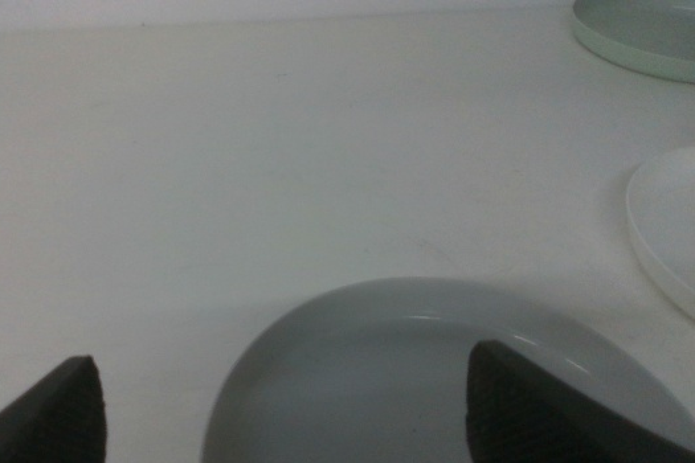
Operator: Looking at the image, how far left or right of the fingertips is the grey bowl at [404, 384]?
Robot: Right 5.1 cm.
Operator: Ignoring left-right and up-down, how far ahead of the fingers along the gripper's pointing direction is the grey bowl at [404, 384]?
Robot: 11.0 cm.
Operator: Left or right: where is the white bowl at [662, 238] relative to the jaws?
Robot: Right.
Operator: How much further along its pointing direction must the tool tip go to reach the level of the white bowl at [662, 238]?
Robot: 19.5 cm.
